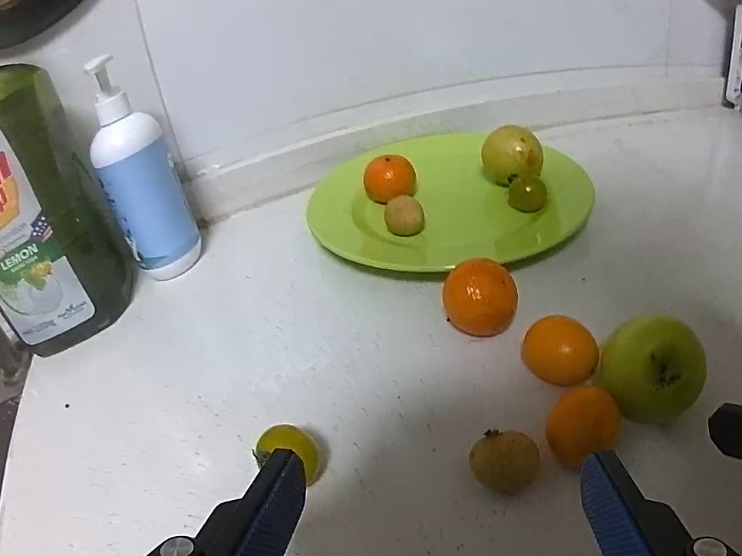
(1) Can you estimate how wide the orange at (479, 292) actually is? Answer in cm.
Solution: Approximately 4 cm.
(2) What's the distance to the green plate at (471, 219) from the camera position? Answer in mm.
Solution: Depth: 341 mm.
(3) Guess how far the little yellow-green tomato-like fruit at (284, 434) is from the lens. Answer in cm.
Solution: Roughly 19 cm from the viewpoint.
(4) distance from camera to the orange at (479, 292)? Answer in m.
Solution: 0.24 m from the camera.
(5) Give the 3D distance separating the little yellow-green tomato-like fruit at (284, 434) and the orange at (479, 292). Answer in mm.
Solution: Just about 117 mm.
